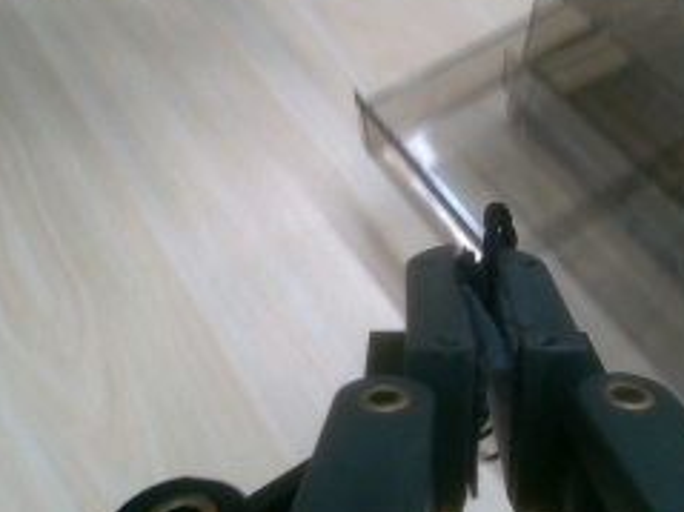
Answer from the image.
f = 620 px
Q: From the camera, how far is pixel x=78, y=413?
A: 23.0 cm
Q: Please report the distance between the lens and pixel x=633, y=361.
A: 22.7 cm
Q: Give me the range from the camera to pixel x=221, y=98.
A: 31.1 cm
